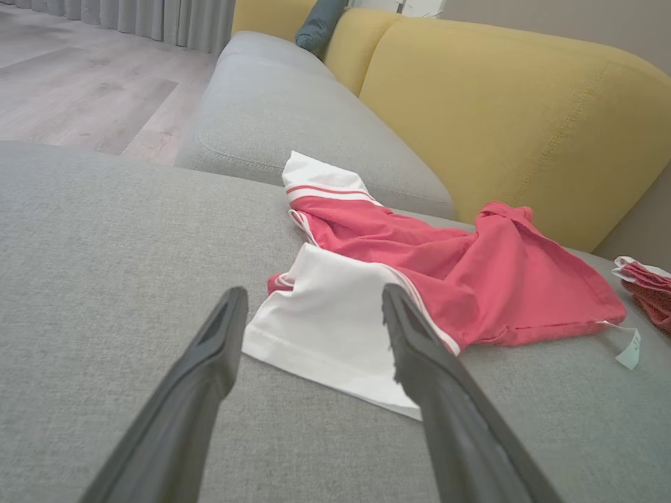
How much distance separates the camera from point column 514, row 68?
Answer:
~72.1 centimeters
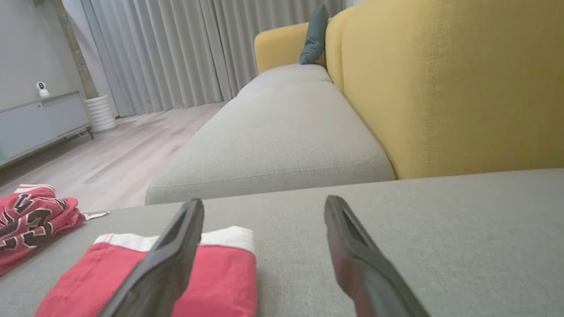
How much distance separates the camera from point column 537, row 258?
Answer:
~25.4 centimeters
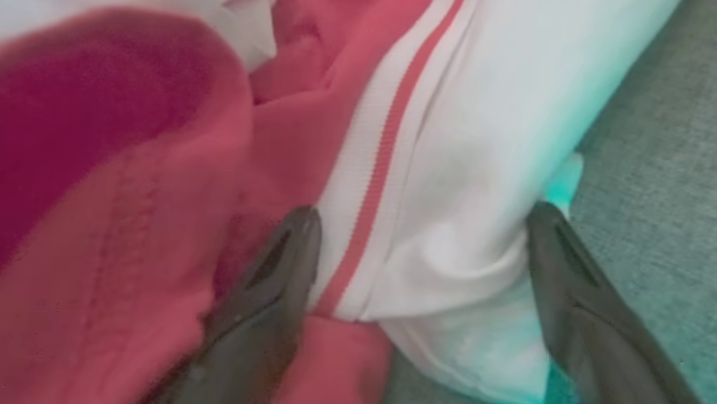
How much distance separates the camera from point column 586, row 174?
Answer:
~10.6 centimeters
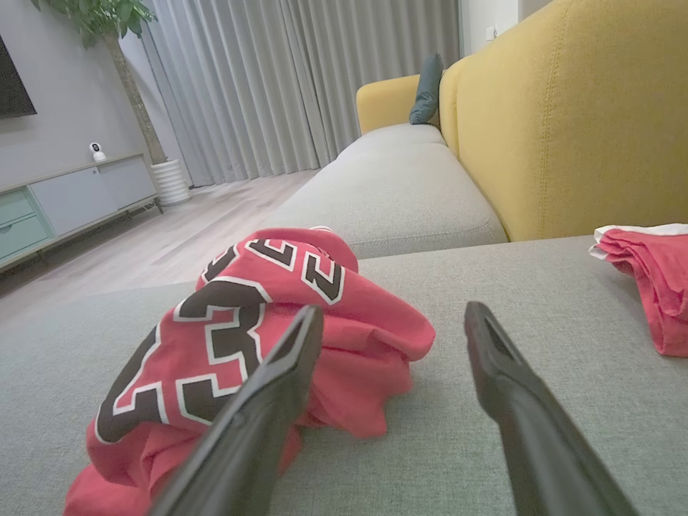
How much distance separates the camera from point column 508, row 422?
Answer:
~7.0 centimeters
